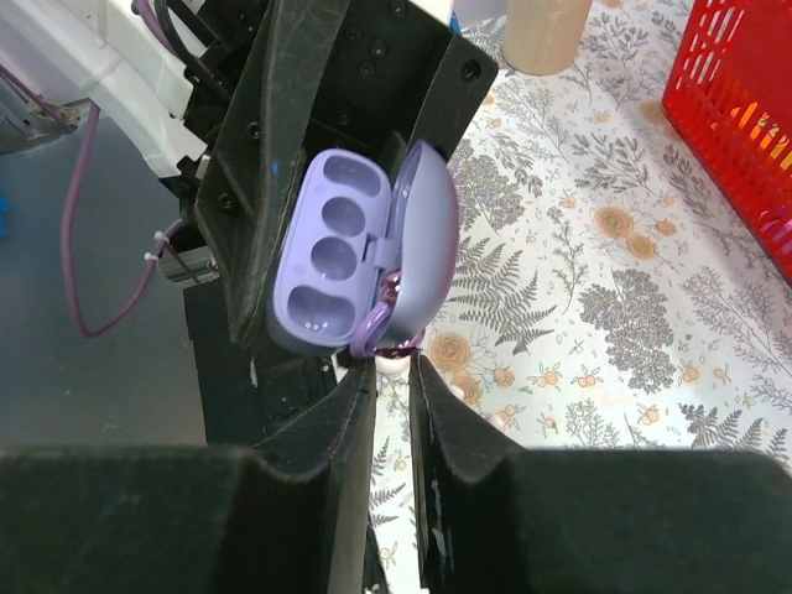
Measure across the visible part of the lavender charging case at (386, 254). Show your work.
Real size ≈ 4.7 cm
Opposite edges: (289, 230), (453, 271)
Size in the image = √((453 − 289)² + (271 − 230)²) = 169 px
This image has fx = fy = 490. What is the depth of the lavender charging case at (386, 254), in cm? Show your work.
Distance = focal length × real size ÷ size in the image = 490 × 4.7 ÷ 169 = 13.6 cm
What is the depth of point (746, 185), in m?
0.497
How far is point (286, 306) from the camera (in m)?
0.126
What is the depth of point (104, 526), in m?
0.031
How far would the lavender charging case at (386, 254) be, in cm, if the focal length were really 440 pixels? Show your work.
Distance = focal length × real size ÷ size in the image = 440 × 4.7 ÷ 169 = 12.2 cm
